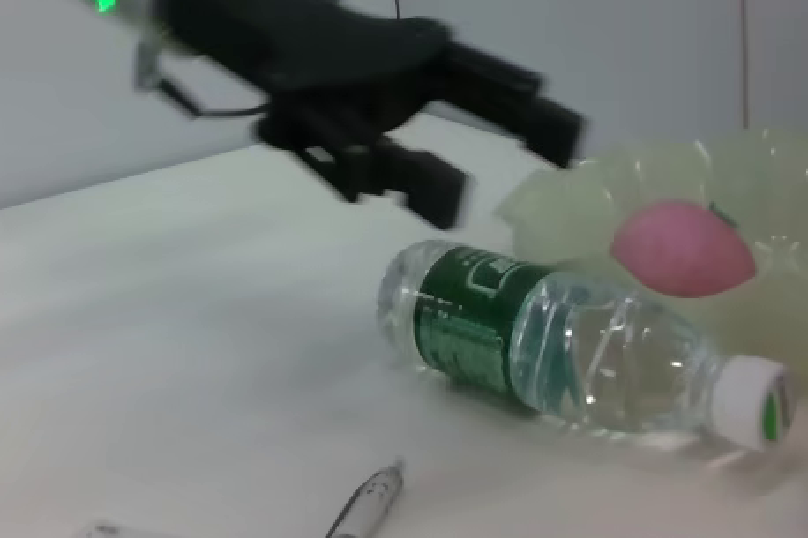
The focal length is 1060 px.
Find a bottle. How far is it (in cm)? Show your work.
Position in the image: (590, 351)
Edge pixels: (379, 299), (795, 403)
Span in the image = sqrt((795 - 379)^2 + (403 - 299)^2) = 429 px
True span: about 18.1 cm
Depth = focal length * true span / span in the image = 1060 * 18.1 / 429 = 44.7 cm
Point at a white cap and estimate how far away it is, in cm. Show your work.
Position in the image: (752, 396)
Edge pixels: (742, 445), (763, 359)
Span in the image = sqrt((763 - 742)^2 + (445 - 359)^2) = 89 px
True span: about 3.1 cm
Depth = focal length * true span / span in the image = 1060 * 3.1 / 89 = 36.9 cm
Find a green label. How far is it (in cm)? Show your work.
Position in the image: (473, 290)
Edge pixels: (458, 380), (493, 254)
Span in the image = sqrt((493 - 458)^2 + (380 - 254)^2) = 131 px
True span: about 5.8 cm
Depth = focal length * true span / span in the image = 1060 * 5.8 / 131 = 46.9 cm
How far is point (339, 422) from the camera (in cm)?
48.0
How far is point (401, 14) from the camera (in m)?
0.99
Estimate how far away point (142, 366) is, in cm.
56.4
